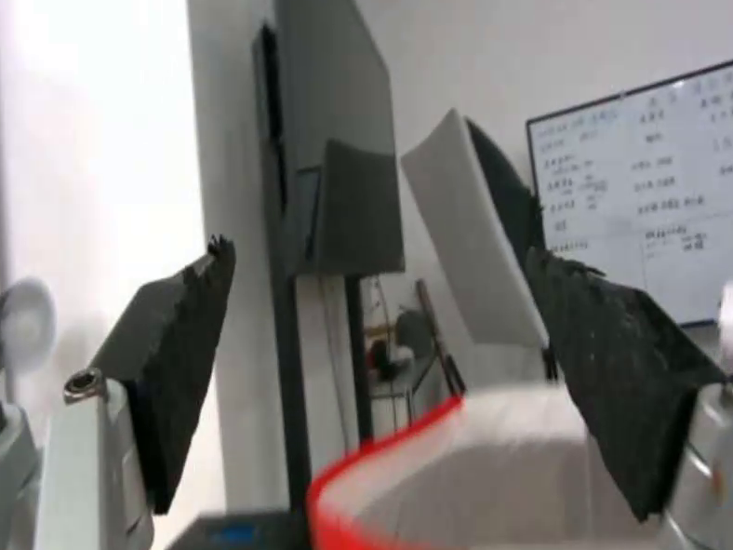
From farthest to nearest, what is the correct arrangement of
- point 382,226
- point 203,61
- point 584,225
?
point 584,225
point 382,226
point 203,61

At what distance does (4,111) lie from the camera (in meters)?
0.963

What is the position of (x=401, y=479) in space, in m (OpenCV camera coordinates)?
(0.024, 0.106, 0.315)

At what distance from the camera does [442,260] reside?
6.499 feet

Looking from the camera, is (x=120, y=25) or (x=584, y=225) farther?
(x=584, y=225)

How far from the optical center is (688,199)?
246.6cm

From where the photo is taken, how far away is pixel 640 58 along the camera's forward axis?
270.5 cm

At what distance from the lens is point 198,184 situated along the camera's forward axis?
847 mm

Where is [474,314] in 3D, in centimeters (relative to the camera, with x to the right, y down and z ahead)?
(45.4, 12.4, 193.6)

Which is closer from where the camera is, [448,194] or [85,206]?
[85,206]

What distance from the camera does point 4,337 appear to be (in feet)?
2.395

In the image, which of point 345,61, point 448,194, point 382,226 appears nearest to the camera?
point 345,61

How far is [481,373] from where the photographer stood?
9.465ft

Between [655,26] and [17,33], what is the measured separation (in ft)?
10.109

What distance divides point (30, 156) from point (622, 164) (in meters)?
2.686

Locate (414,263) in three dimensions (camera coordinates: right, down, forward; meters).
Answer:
(0.310, -0.055, 2.997)

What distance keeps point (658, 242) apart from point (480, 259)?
54.20 inches

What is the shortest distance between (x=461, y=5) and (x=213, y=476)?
9.341 feet

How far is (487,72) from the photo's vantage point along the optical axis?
115.70 inches

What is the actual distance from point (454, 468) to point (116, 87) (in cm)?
89.4

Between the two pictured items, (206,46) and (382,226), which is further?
(382,226)

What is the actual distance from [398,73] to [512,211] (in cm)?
168.4

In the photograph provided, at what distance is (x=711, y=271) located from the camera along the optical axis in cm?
243.6
